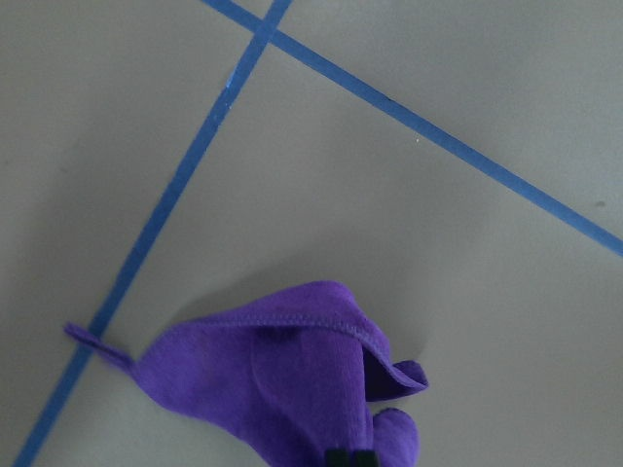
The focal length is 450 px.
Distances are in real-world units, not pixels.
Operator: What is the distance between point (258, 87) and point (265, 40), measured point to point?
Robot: 0.030 m
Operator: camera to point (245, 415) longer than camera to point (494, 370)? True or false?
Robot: false
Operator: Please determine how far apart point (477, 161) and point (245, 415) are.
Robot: 0.221 m
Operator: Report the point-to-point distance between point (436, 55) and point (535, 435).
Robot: 0.274 m
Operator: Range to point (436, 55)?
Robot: 0.303 m
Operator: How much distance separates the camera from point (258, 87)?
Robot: 0.289 m
